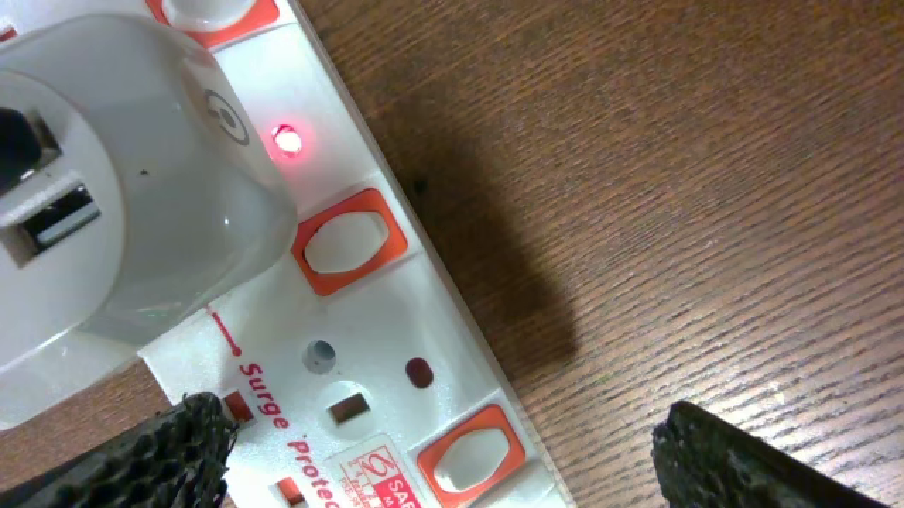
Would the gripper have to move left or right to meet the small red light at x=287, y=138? left
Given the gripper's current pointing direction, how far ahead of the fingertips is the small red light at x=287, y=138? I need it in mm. 23
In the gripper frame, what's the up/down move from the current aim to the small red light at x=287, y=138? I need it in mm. up by 53
